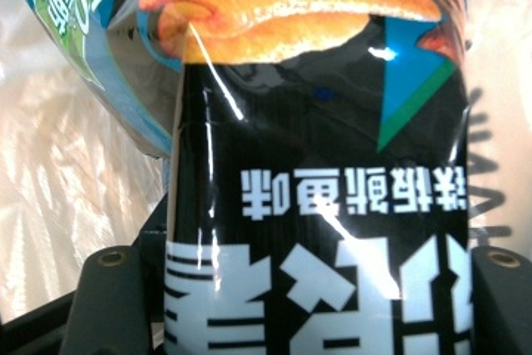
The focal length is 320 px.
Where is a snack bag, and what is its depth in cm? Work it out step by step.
Location: (318, 255)
Edges: (172, 179), (464, 174)
Span in the image = sqrt((464 - 172)^2 + (179 - 174)^2) = 292 px
Actual span ≈ 5.7 cm
Distance = focal length * actual span / span in the image = 320 * 5.7 / 292 = 6.2 cm
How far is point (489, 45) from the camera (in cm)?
17.6
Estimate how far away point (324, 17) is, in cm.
6.2
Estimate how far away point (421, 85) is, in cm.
6.2
